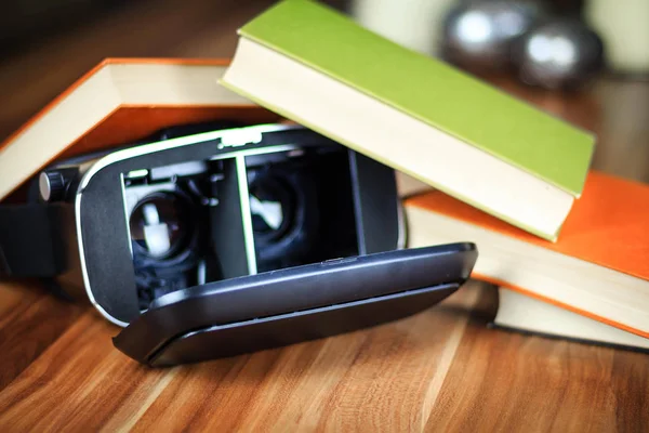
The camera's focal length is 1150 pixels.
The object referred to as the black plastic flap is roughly 0.17 meters long.
